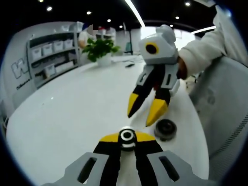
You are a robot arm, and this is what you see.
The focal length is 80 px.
Q: Judging by depth only, is pixel (179, 91) nearer to the viewer than the wheel @ (127, 135)? Return JSON.
A: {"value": false}
Q: Judging by depth only, is pixel (155, 50) nearer to the viewer than pixel (71, 118)? Return JSON.
A: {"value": true}
Q: Judging by depth only, is pixel (164, 31) nearer to the viewer than pixel (125, 116)? Return JSON.
A: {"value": true}
Q: Judging by depth only, is pixel (57, 90) nearer to the viewer than pixel (184, 138)? Return JSON.
A: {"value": false}
Q: Measure how far pixel (164, 31) and pixel (125, 116) are from each other. Give it in inches. Round it. Return JSON.
A: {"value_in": 8}
